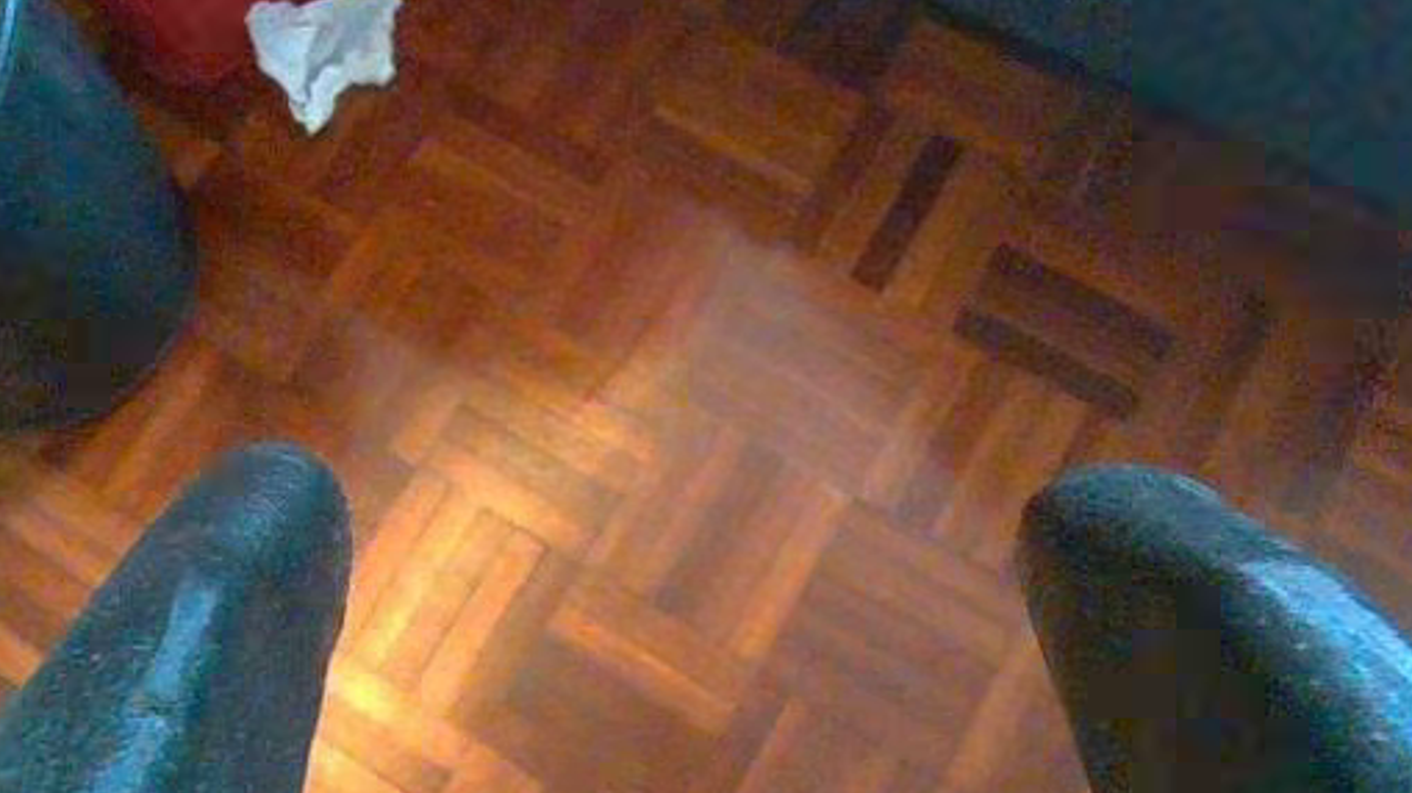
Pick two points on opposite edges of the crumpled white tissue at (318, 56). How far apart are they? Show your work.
True span ≈ 9.7 cm
Opposite edges: (264, 76), (395, 29)
Span in pixels = √((395 − 264)² + (76 − 29)²) = 139 px
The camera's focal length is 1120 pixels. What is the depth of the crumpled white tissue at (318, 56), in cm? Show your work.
Distance = focal length × true span / span in pixels = 1120 × 9.7 / 139 = 78.2 cm
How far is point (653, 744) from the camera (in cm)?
66.5
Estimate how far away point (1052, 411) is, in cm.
70.0
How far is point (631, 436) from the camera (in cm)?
71.1
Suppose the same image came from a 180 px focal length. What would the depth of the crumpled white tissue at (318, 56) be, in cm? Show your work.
Distance = focal length × true span / span in pixels = 180 × 9.7 / 139 = 12.6 cm
